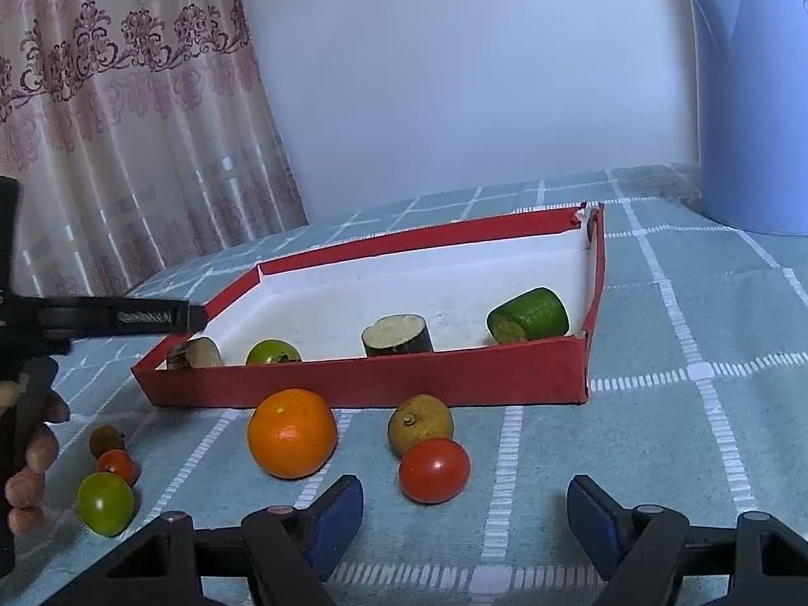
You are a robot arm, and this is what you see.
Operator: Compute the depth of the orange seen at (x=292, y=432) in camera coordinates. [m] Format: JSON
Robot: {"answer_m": 0.206}
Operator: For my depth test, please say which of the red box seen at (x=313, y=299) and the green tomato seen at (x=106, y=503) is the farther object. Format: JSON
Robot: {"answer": "red box"}
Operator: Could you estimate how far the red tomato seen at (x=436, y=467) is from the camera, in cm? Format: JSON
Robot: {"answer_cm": 18.0}
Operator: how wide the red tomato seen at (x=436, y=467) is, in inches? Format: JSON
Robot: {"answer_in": 1.1}
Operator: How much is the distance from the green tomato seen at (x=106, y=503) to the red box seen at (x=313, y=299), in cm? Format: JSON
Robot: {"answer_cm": 25.2}
